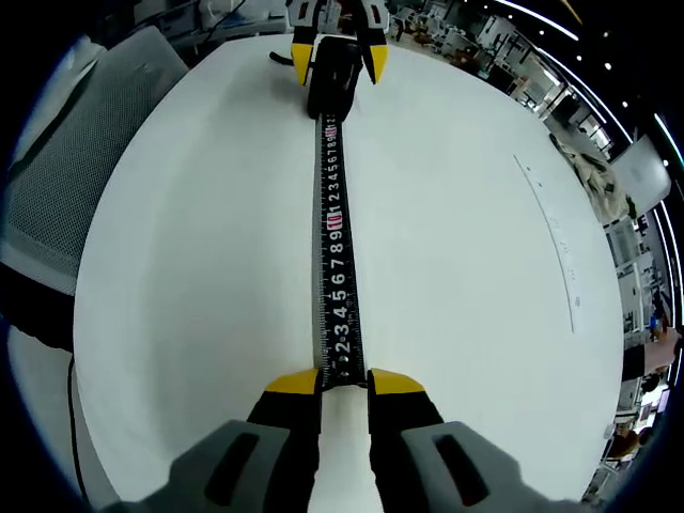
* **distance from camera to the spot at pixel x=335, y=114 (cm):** 18.9
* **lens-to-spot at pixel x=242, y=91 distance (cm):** 20.5
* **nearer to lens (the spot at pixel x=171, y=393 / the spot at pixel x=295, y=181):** spot at pixel x=171, y=393
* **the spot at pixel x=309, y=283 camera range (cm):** 14.3
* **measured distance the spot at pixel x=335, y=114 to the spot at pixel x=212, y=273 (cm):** 18.2
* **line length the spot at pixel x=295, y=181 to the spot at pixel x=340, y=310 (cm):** 10.6
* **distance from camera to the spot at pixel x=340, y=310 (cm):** 13.0
